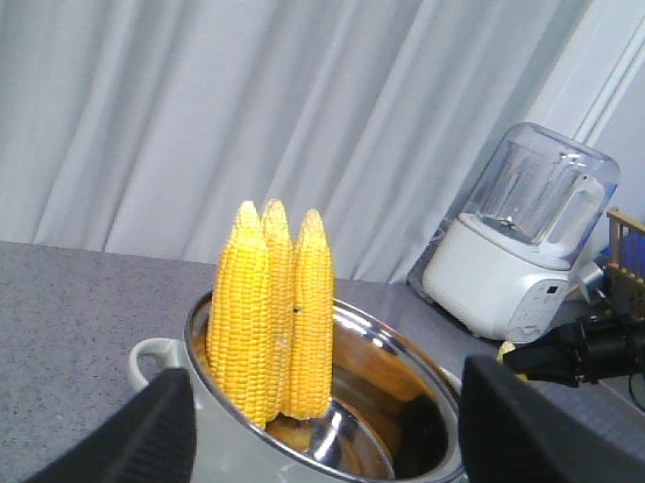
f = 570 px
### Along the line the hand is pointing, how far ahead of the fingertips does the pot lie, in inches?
6.6 in

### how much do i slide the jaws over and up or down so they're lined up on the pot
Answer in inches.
right: 0.7 in, down: 7.1 in

